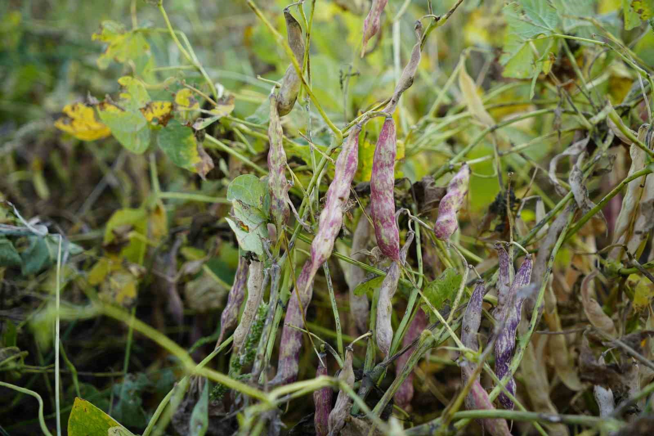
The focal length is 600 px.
Is the green leaf @ (120,44) less than 100 cm from the camera? Answer yes or no. -> Yes.
Pixel (107,351) or pixel (581,122), which one's closer? -> Pixel (581,122).
farther from camera: pixel (333,209) than pixel (38,255)? Answer yes or no. -> No.
Please compute the straight-line distance between the green leaf @ (120,44) and pixel (107,351). -> 32.6 cm.
Let me check the distance from pixel (333,209) to pixel (38,255). -> 32.3 cm.
